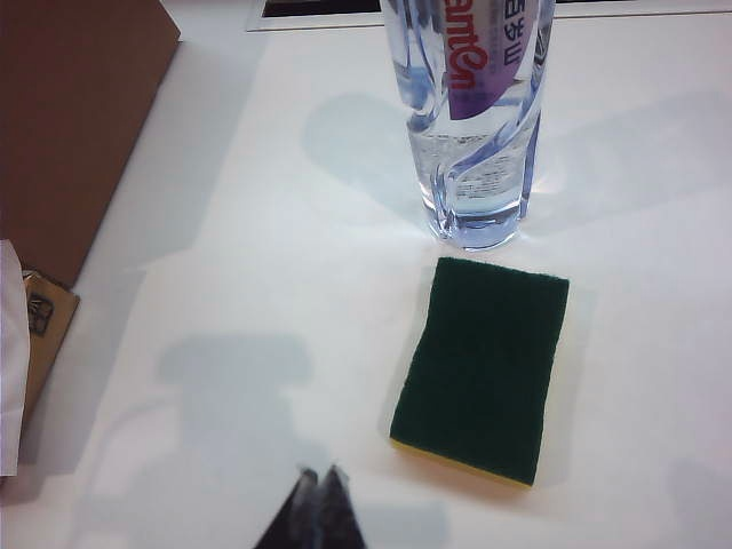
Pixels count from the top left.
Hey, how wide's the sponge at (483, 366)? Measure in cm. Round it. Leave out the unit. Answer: 7
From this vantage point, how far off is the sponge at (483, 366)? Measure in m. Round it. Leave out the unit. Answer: 0.26
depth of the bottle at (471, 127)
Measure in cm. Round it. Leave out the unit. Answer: 21
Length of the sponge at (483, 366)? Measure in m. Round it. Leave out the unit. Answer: 0.10
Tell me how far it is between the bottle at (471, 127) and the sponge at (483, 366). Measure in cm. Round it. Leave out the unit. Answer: 12
